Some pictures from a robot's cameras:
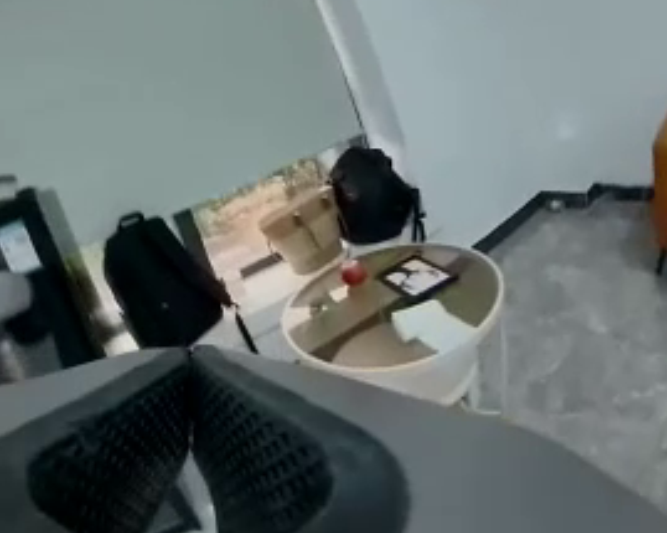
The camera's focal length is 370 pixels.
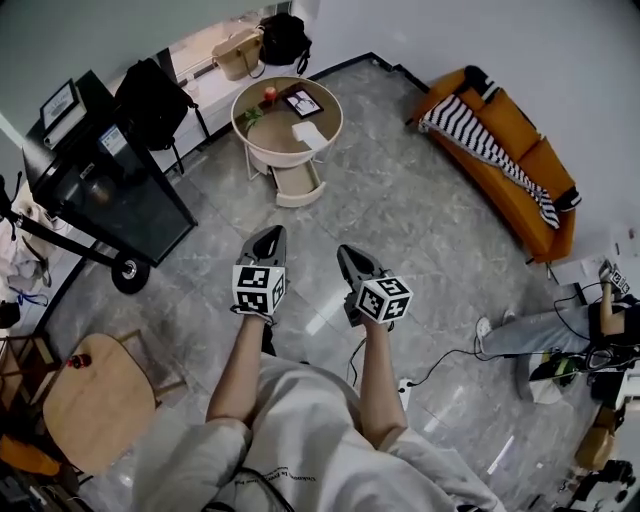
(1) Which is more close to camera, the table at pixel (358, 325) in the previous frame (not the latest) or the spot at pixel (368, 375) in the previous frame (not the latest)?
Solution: spot at pixel (368, 375) in the previous frame (not the latest)
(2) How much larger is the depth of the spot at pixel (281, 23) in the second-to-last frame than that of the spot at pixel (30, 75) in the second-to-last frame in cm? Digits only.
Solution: 50.3
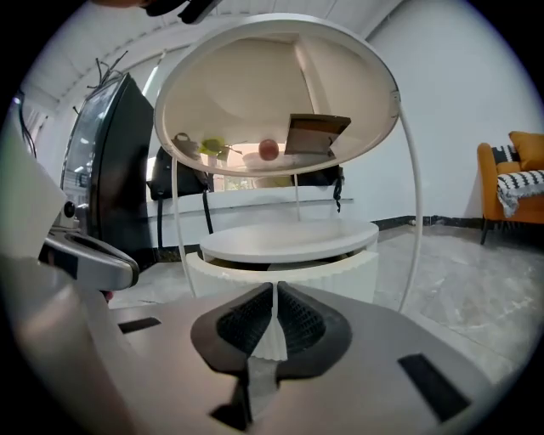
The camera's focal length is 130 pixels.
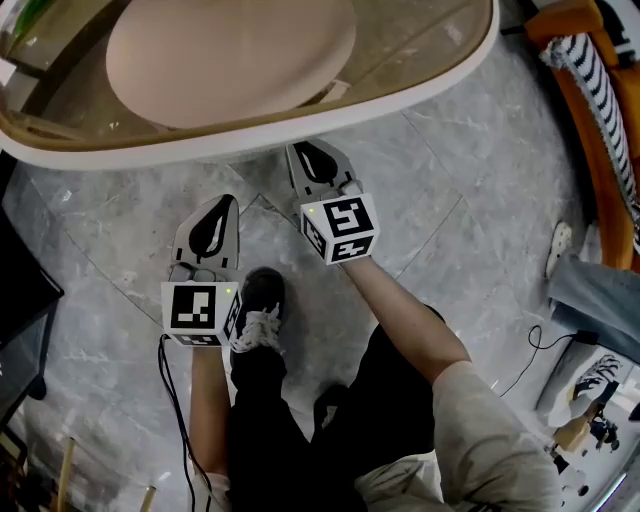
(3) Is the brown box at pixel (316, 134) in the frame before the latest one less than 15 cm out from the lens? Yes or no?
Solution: no
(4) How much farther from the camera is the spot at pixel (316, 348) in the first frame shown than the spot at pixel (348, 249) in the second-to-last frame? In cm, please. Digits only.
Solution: 89.3
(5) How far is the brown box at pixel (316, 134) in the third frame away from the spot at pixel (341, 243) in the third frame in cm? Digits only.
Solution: 30.2
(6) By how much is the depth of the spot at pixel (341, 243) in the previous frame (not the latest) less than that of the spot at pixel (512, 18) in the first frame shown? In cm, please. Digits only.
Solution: 173.3
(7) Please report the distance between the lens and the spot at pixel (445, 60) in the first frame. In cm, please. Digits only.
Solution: 170.8
